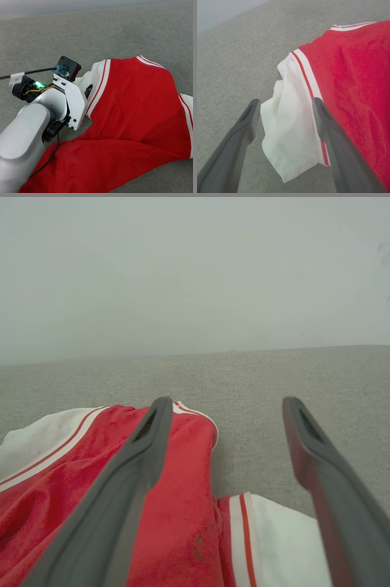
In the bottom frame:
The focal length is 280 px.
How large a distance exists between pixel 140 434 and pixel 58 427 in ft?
0.832

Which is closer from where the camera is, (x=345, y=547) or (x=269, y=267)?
(x=345, y=547)

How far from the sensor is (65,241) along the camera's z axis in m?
0.532

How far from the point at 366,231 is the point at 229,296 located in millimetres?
274

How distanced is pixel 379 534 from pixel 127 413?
278mm

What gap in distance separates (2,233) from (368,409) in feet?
2.241

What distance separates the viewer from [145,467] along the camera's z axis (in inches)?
3.20

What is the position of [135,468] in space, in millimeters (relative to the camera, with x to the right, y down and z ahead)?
(-16, 21, 78)

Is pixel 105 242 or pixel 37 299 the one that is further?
pixel 37 299

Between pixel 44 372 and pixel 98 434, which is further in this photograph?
pixel 44 372

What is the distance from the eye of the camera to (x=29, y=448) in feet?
0.950

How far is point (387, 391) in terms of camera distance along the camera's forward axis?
0.312 metres

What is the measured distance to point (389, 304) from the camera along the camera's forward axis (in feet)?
1.724

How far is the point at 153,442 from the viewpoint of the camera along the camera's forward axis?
0.281ft

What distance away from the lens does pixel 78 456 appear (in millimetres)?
272

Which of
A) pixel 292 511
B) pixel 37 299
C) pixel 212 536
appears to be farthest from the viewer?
pixel 37 299

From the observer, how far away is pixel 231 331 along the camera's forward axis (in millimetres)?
600

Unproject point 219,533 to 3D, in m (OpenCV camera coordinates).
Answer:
(0.015, 0.089, 0.172)

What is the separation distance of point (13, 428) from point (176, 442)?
22.3 cm

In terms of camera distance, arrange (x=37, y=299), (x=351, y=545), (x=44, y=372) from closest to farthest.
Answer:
1. (x=351, y=545)
2. (x=44, y=372)
3. (x=37, y=299)

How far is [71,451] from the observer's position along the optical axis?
0.280 m

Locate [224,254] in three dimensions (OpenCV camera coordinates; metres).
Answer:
(0.055, -0.260, 0.512)
